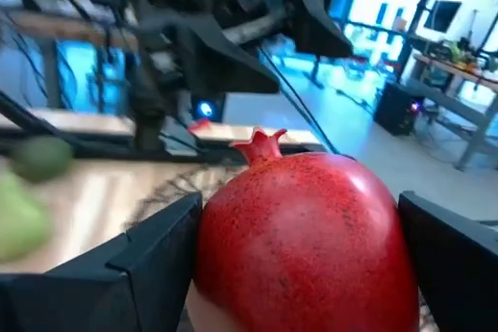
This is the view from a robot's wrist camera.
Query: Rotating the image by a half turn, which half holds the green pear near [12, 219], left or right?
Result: right
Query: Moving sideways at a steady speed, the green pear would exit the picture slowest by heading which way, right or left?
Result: right
